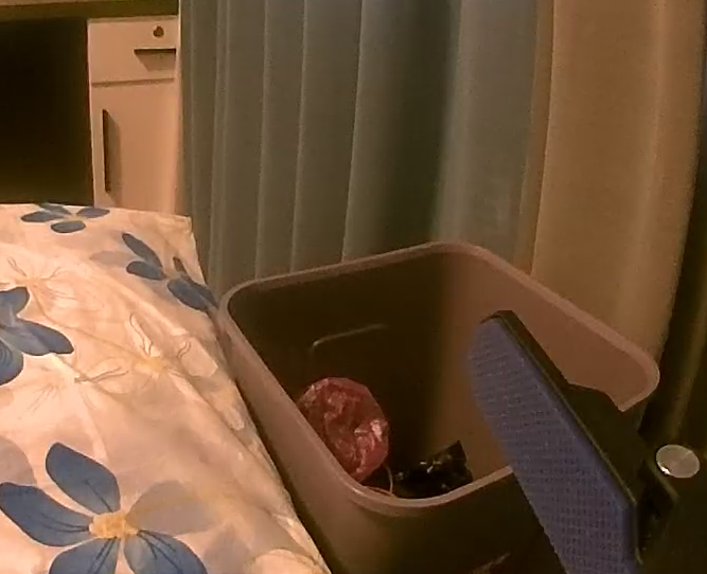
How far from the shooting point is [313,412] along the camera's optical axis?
494 mm

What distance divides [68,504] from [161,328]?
0.601ft

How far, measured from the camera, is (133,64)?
4.334 ft

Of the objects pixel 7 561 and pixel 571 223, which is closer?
pixel 7 561

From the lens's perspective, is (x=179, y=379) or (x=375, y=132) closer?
(x=179, y=379)

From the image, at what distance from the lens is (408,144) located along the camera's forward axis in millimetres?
786

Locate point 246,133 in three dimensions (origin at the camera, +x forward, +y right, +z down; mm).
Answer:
(1084, -181, -260)

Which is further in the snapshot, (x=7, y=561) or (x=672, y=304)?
(x=672, y=304)

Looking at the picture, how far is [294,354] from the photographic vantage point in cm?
50.5

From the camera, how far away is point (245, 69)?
105.0 centimetres

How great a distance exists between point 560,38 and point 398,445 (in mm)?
389

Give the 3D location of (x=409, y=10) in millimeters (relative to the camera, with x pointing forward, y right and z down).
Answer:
(705, 74, -311)

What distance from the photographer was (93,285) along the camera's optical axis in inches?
17.78

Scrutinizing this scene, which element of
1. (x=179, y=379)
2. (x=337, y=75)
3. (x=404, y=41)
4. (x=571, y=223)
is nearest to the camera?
(x=179, y=379)

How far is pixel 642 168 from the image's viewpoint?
1.525ft

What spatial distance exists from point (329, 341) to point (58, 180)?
1261 mm

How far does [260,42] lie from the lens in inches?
38.65

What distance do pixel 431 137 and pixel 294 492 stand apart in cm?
53.5

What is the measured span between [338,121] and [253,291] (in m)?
0.434

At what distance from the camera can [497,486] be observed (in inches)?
12.61

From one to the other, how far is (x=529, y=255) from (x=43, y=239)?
17.75 inches

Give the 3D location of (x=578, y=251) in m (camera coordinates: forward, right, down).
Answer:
(0.554, 0.198, -0.023)

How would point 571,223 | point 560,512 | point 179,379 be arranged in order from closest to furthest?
point 560,512 → point 179,379 → point 571,223
